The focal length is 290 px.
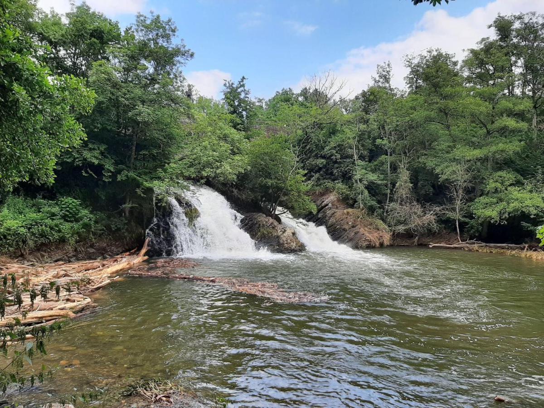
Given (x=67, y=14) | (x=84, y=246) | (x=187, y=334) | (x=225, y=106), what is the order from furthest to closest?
(x=225, y=106), (x=67, y=14), (x=84, y=246), (x=187, y=334)

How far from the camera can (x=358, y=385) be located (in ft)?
14.8

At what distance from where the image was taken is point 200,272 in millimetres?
11828

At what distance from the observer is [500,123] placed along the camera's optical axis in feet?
68.3

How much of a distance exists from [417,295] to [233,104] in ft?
95.4

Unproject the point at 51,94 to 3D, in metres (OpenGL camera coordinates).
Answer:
(-4.53, 2.25, -6.02)

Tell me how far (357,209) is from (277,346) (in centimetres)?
2017

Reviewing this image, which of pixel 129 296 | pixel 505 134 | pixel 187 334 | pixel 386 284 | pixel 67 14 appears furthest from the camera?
pixel 505 134

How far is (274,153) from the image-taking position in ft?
65.4

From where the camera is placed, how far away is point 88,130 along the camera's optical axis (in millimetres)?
14977

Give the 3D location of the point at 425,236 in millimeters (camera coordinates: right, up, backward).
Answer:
(12430, -2626, -23672)

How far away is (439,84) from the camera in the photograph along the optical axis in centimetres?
2477

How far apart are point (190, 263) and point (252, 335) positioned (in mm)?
8006

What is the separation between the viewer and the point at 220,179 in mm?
18938

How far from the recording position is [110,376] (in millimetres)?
4512

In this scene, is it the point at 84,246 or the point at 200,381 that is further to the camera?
the point at 84,246

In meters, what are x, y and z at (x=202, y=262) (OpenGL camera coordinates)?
(-3.34, -2.79, -14.01)

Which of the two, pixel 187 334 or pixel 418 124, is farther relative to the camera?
pixel 418 124

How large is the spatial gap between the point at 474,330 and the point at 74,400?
7.45 m

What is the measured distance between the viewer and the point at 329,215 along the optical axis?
24484 millimetres

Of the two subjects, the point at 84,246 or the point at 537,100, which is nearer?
the point at 84,246

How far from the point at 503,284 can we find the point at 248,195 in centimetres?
1564

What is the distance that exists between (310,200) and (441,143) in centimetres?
1167
